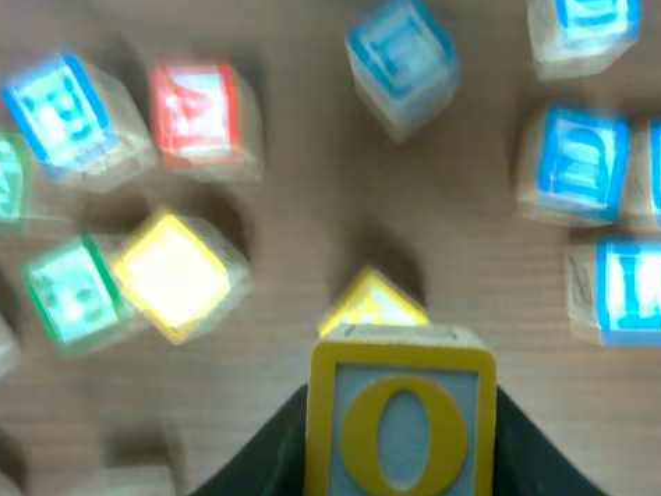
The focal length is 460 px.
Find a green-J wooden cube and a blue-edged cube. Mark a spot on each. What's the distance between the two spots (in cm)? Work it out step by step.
Green-J wooden cube: pixel (89, 318), depth ≈ 16.1 cm
Blue-edged cube: pixel (576, 141), depth ≈ 16.1 cm
Gap across the image ≈ 18.5 cm
Depth gap = 16.1 − 16.1 = 0.0 cm
Total distance = √(gap across the image² + depth gap²) = √(18.5² + 0.0²) = 18.5 cm
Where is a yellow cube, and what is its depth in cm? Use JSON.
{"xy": [375, 304], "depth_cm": 16.1}
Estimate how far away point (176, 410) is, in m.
0.19
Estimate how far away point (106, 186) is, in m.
0.19
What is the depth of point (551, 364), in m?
0.19
